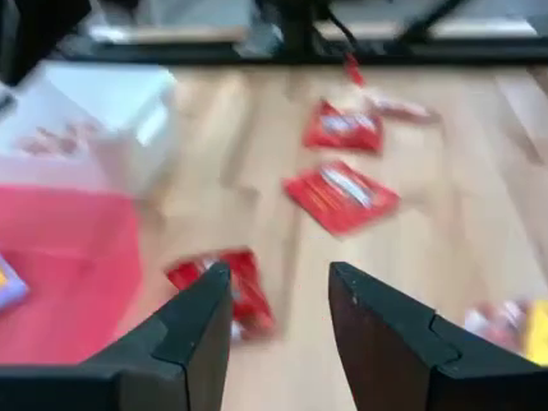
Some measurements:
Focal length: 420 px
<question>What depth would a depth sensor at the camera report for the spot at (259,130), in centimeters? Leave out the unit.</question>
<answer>48.0</answer>
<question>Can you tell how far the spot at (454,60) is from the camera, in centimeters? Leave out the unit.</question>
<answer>57.4</answer>
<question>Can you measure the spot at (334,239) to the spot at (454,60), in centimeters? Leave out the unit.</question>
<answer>37.2</answer>
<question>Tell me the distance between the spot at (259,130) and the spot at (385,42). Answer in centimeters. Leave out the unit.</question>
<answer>24.8</answer>
